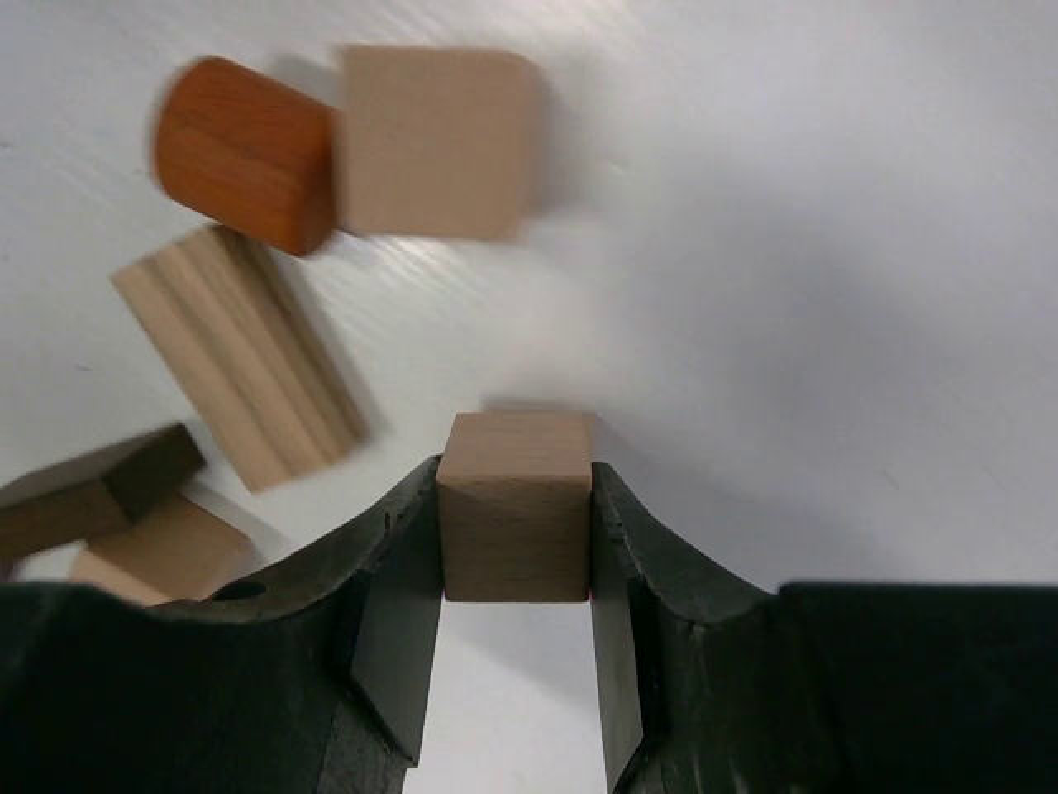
Reading this photo left to right like a line of text, which comes first, the tan bar at column 240, row 354 or the pale tan cube at column 514, row 521?
[A] the tan bar [B] the pale tan cube
=> A
From the camera's view, can you rule out the reddish-brown block at column 250, row 153 being to the right of the dark brown bar at column 91, row 487?
[A] no [B] yes
=> A
To make space for a caption beside the pale tan cube at column 514, row 521, away from the tan bar at column 240, row 354, should the image be padded on the right or left edge?
[A] left [B] right
=> B
Does a tool sliding straight from the dark brown bar at column 91, row 487 to the reddish-brown block at column 250, row 153 move toward the image's left edge?
[A] no [B] yes
=> A
